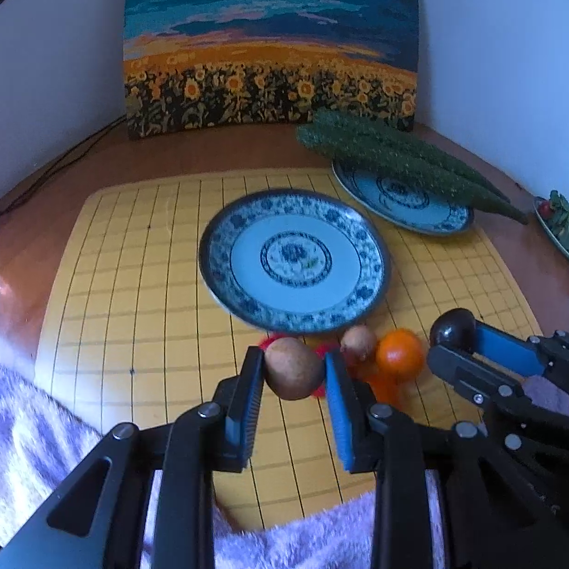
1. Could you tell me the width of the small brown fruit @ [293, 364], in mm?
The span of the small brown fruit @ [293, 364] from edge to edge is 26 mm.
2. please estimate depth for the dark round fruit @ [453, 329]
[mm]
In this image, the depth of the dark round fruit @ [453, 329] is roughly 126 mm.
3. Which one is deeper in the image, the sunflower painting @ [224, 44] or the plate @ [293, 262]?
Out of the plate @ [293, 262] and the sunflower painting @ [224, 44], the one further from the camera is the sunflower painting.
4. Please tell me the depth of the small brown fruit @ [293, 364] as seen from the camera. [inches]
The small brown fruit @ [293, 364] has a depth from the camera of 4.2 in.
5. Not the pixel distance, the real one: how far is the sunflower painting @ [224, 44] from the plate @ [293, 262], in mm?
From the sunflower painting @ [224, 44] to the plate @ [293, 262] it is 348 mm.
